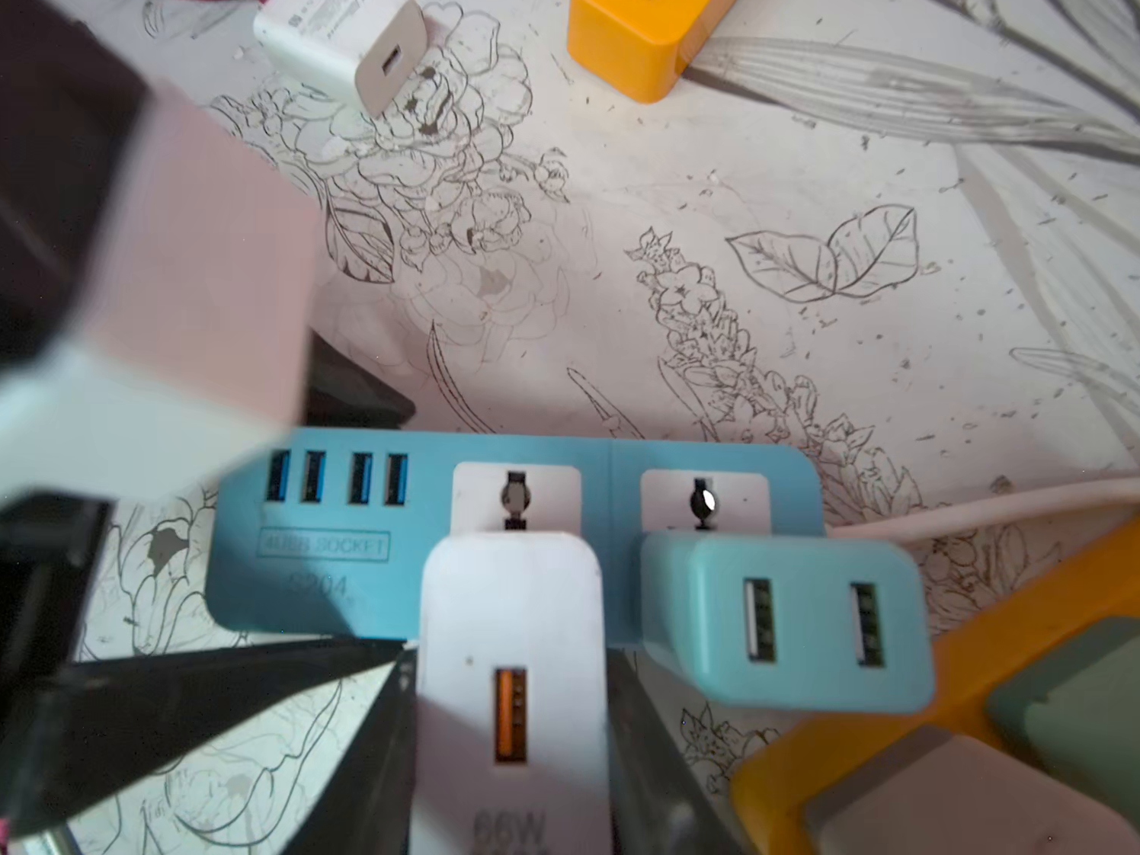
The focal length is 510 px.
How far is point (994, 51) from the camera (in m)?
0.200
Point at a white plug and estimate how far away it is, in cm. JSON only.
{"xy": [510, 659], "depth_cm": 7.5}
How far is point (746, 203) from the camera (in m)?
0.198
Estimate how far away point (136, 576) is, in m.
0.191
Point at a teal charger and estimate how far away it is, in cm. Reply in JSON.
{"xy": [784, 621], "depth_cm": 8.0}
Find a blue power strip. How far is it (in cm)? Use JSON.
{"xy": [337, 513], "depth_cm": 11.3}
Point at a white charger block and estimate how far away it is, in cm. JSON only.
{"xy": [342, 33], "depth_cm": 21.3}
